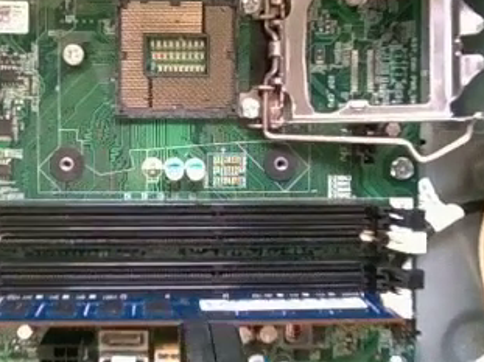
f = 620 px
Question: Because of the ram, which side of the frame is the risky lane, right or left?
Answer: Left.

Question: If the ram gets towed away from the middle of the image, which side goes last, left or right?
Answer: Right.

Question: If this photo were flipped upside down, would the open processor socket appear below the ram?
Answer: Yes.

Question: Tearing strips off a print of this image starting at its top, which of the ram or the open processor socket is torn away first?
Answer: The open processor socket.

